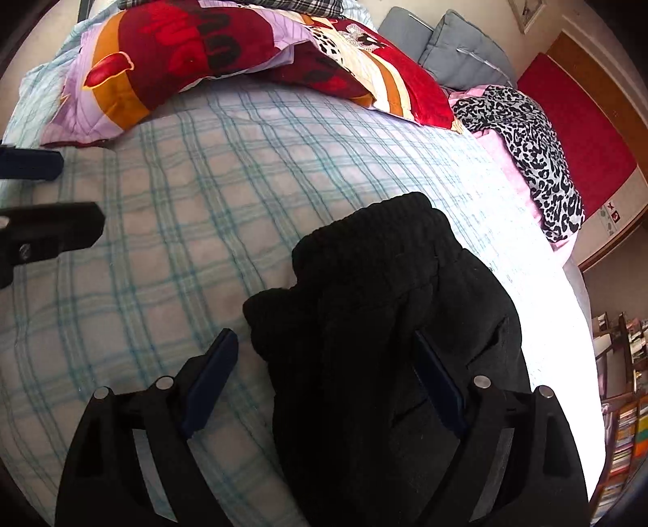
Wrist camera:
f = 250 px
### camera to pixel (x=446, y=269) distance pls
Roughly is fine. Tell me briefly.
Maybe 12 centimetres.

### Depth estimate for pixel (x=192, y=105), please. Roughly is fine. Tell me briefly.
The camera is 18 centimetres from pixel (x=192, y=105).

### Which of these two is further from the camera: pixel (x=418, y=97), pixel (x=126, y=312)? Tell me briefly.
The more distant is pixel (x=418, y=97).

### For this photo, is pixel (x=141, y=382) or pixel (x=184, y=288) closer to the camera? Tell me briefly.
pixel (x=141, y=382)

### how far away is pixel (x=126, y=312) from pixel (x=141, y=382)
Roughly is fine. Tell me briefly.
It comes to 3 centimetres.

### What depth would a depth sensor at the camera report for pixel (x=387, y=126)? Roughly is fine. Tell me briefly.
30 centimetres, roughly.

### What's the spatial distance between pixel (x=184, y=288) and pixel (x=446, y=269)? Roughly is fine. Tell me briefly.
approx 14 centimetres

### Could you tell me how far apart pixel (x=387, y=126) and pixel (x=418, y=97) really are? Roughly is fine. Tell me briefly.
They're about 12 centimetres apart.

